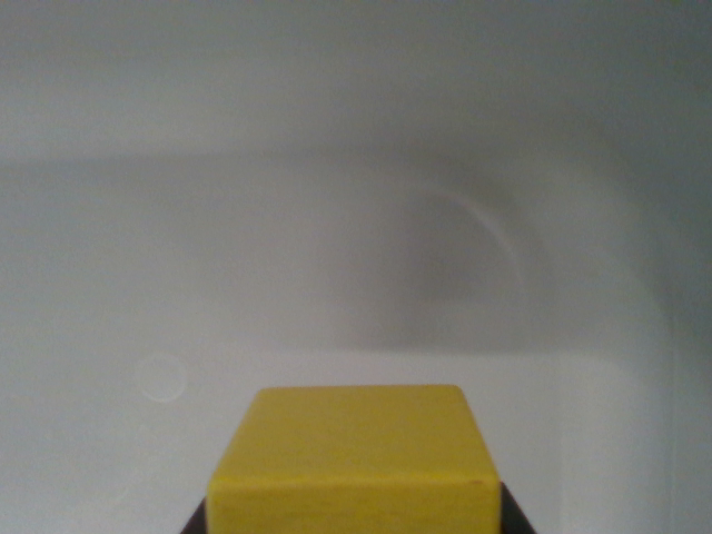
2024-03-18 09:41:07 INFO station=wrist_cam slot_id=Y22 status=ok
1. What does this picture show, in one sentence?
It shows a yellow block-like object with rounded edges at the bottom of the view, in front of a smooth, pale grey surface.
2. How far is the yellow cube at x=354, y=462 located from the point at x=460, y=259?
10 cm
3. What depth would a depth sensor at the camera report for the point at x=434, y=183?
19 cm
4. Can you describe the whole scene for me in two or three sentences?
A smooth, pale grey-white surface fills most of the view, with soft shadows and a curved edge towards the right. A yellow, block-shaped piece with rounded edges pokes in from the bottom, with small dark parts on either side of it. There's also a faint round mark on the pale surface to the left.
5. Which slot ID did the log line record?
Y22
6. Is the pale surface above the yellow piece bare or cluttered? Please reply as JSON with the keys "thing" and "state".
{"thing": "pale surface", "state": "bare"}
